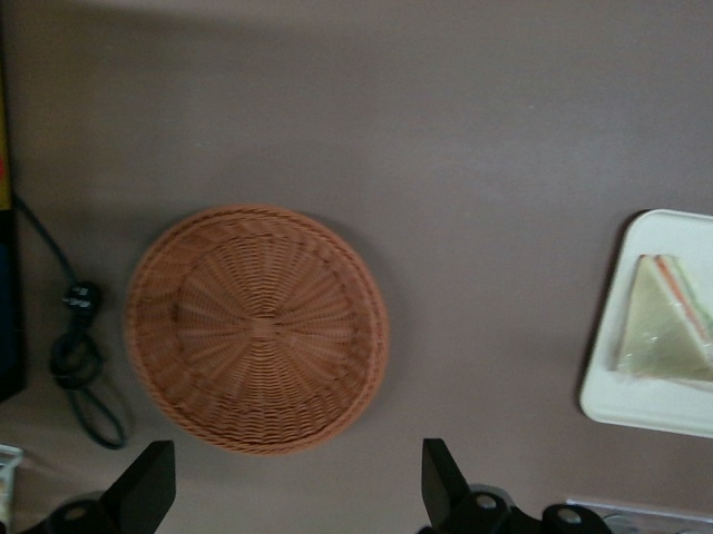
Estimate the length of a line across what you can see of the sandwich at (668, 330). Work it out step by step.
Real span ≈ 14.7 cm
Opposite edges: (664, 378), (675, 257)
Span in pixels = sqrt((675 - 664)^2 + (378 - 257)^2) = 121 px
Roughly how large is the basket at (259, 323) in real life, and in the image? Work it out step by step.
Real span ≈ 29.0 cm
Opposite edges: (126, 330), (387, 330)
Span in pixels = 387 - 126 = 261 px
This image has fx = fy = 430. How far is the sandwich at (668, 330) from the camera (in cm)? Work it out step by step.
Depth = focal length * real span / span in pixels = 430 * 14.7 / 121 = 52.2 cm
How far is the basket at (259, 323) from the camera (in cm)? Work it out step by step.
Depth = focal length * real span / span in pixels = 430 * 29.0 / 261 = 47.8 cm
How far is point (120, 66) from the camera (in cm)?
47.4
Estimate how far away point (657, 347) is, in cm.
51.2
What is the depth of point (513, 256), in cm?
50.2
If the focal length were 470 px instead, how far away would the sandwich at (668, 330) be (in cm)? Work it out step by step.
Depth = focal length * real span / span in pixels = 470 * 14.7 / 121 = 57.1 cm
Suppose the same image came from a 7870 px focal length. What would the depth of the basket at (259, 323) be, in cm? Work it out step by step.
Depth = focal length * real span / span in pixels = 7870 * 29.0 / 261 = 874.4 cm
